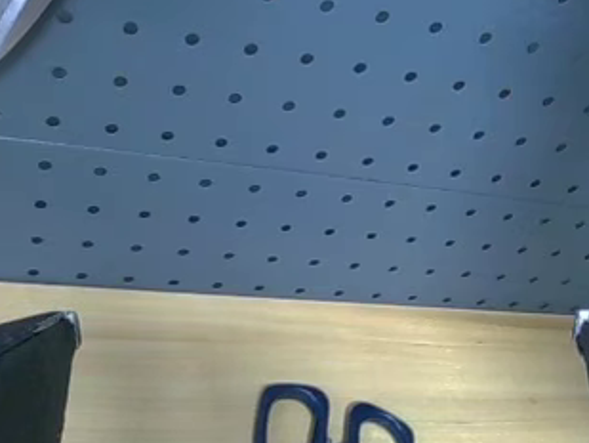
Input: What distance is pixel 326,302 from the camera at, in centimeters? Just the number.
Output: 42.2
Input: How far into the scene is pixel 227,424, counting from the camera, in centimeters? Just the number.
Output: 35.3
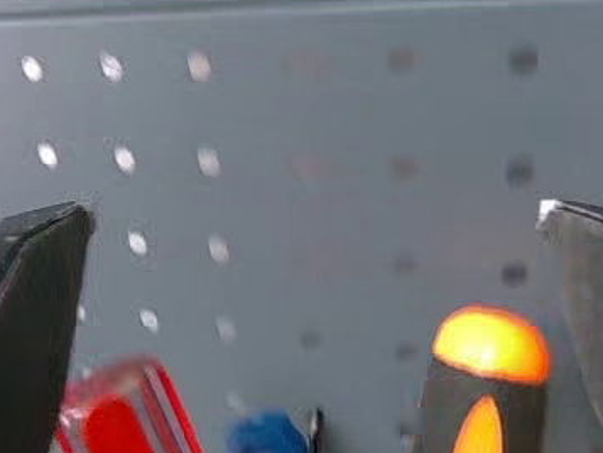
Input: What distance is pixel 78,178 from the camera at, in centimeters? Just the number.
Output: 17.6
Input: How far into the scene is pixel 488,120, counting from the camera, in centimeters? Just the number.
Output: 14.0
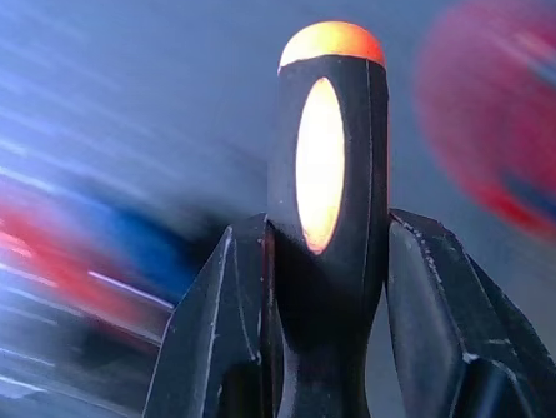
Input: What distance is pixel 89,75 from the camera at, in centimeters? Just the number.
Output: 22.7
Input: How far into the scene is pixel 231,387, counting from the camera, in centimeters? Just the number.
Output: 6.4
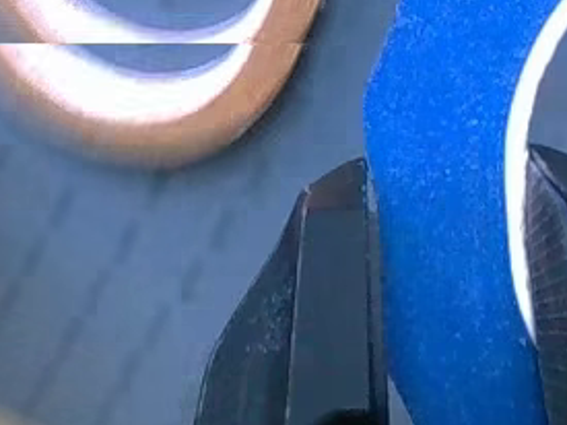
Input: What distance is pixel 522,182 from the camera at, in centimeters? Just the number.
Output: 8.7
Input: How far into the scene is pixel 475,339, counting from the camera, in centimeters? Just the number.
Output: 8.6
